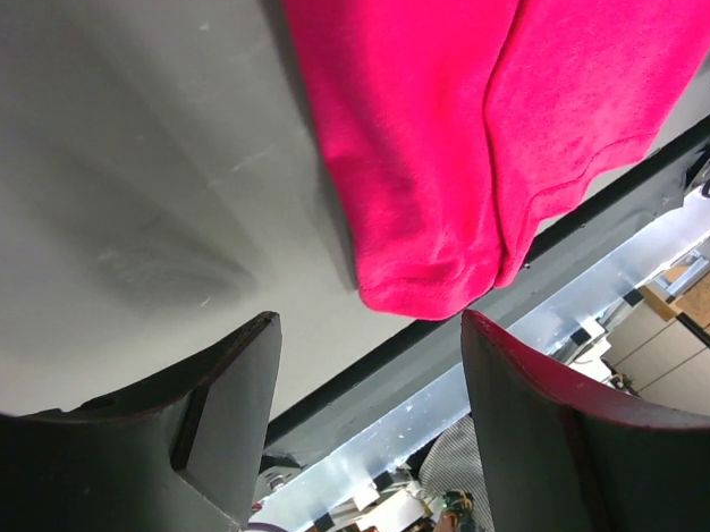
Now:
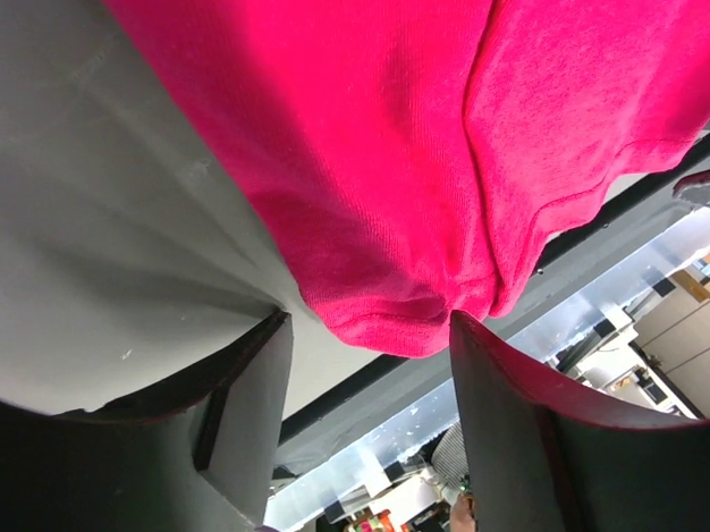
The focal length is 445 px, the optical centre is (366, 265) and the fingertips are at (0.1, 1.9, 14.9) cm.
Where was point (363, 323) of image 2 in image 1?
[392, 287]
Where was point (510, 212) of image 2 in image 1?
[513, 194]
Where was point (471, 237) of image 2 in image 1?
[484, 210]
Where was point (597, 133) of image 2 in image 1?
[579, 130]
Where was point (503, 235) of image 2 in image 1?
[507, 211]
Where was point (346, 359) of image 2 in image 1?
[360, 335]
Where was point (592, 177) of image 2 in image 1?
[575, 169]
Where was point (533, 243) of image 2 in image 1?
[529, 224]
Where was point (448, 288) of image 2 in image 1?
[464, 256]
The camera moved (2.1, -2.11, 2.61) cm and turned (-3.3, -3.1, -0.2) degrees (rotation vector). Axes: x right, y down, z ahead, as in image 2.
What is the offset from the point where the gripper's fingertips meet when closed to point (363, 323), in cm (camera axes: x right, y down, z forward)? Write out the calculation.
Match in image 1: (392, 287)
Lens distortion: small
With the camera's turn undone = (392, 287) rotated by (3.3, 3.1, 0.2) degrees = (416, 262)
Parallax in y = 262 - 323 = -61 px
Pixels from centre = 262 - 265 = -3 px
Depth = (focal length · move down - pixels from centre · move ahead) / parallax = (445 · (-2.11) - (-3) · 2.61) / (-61) = (-938.95 - (-7.83)) / (-61) = -931.12 / (-61) = 15.3 cm
Right of the camera = (x - centre x) · depth / focal length = (363 - 366) · 15.3 / 445 = -0.1 cm
Down from the camera = (y - centre y) · depth / focal length = (323 - 265) · 15.3 / 445 = 2.0 cm
From the fingertips = (right, down, depth) - fingertips = (-0.1, 2.0, 15.3) - (0.1, 1.9, 14.9) = (-0.2, 0.1, 0.4) cm
Would closing now pinch that exact spot? yes
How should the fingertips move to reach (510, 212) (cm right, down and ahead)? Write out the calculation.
Match in image 1: (513, 194)
Lens distortion: small
With the camera's turn undone = (513, 194) rotated by (3.3, 3.1, 0.2) degrees = (542, 166)
Parallax in y = 166 - 212 = -46 px
Pixels from centre = 166 - 265 = -99 px
Depth = (focal length · move down - pixels from centre · move ahead) / parallax = (445 · (-2.11) - (-99) · 2.61) / (-46) = (-938.95 - (-258.39)) / (-46) = -680.56 / (-46) = 14.8 cm
Right of the camera = (x - centre x) · depth / focal length = (510 - 366) · 14.8 / 445 = 4.8 cm
Down from the camera = (y - centre y) · depth / focal length = (212 - 265) · 14.8 / 445 = -1.8 cm
From the fingertips = (right, down, depth) - fingertips = (4.8, -1.8, 14.8) - (0.1, 1.9, 14.9) = (4.7, -3.7, -0.1) cm
Would closing now pinch that exact spot? no
